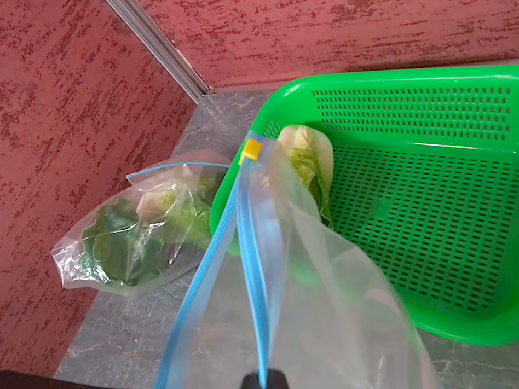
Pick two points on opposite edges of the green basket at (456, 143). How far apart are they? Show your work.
Actual size ≈ 27.4 cm
Edges: (416, 69), (423, 329)
Size in pixels = √((423 − 416)² + (329 − 69)²) = 260 px
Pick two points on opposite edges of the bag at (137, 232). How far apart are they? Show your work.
Actual size ≈ 21.8 cm
Edges: (56, 264), (210, 204)
Size in pixels = √((210 − 56)² + (264 − 204)²) = 165 px
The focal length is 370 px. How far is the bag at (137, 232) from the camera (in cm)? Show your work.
Depth = focal length × actual size / size in pixels = 370 × 21.8 / 165 = 48.9 cm
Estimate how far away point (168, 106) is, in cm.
84.9
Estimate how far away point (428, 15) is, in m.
0.507
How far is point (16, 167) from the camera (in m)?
0.620
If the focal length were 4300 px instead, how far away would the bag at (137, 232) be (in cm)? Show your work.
Depth = focal length × actual size / size in pixels = 4300 × 21.8 / 165 = 568.1 cm
